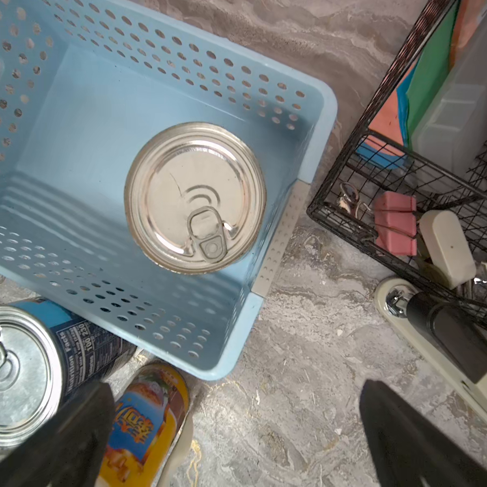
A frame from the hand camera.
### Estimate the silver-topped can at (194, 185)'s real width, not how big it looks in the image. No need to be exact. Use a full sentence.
A gripper closing on the silver-topped can at (194, 185) needs an opening of about 9 centimeters.

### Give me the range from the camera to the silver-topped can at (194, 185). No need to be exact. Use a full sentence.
Looking through the camera, the silver-topped can at (194, 185) is about 17 centimeters away.

